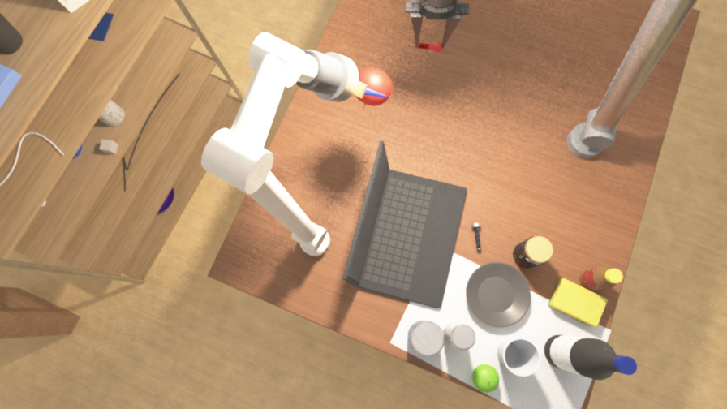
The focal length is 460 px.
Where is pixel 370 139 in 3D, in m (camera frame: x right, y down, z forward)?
(0.018, -0.169, 1.207)

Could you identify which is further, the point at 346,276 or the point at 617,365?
the point at 346,276

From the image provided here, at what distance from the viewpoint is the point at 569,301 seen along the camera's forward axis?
1.061 m

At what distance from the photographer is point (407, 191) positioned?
1157 mm

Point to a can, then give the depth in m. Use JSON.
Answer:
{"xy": [426, 337], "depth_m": 0.981}

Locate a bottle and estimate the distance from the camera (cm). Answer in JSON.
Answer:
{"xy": [600, 277], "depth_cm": 100.8}

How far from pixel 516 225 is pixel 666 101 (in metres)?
0.522

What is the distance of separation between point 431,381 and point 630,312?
768mm

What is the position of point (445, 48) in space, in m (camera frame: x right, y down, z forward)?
(0.223, -0.427, 1.260)

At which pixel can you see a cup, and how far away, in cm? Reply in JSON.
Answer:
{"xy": [519, 356], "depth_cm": 106.3}

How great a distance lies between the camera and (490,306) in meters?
1.094

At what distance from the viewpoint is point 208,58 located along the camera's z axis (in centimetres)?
160.2

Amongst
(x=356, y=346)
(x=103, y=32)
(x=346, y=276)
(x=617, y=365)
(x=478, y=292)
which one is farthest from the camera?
(x=356, y=346)

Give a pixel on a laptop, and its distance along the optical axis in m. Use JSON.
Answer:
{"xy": [405, 234], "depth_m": 1.132}

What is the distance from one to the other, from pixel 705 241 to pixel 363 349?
4.399 feet

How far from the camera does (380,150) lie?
99.1 centimetres

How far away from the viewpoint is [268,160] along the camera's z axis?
53.5cm

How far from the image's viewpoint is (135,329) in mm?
1739

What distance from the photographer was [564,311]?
1058mm

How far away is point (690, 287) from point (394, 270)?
1.276 meters
